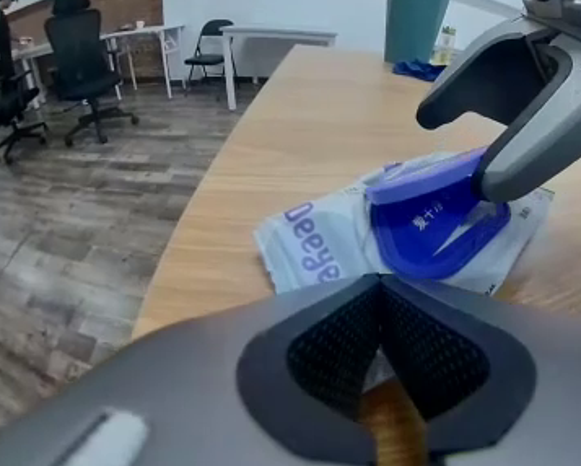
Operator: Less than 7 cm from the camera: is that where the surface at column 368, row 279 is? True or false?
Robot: false
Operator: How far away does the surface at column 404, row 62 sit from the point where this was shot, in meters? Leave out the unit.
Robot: 0.488
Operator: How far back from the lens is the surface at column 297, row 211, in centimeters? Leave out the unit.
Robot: 14.2
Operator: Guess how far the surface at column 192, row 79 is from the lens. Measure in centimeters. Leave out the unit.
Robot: 276.6
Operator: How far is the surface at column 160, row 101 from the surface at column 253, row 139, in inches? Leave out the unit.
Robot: 113.6
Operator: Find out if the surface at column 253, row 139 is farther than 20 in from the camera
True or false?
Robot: false
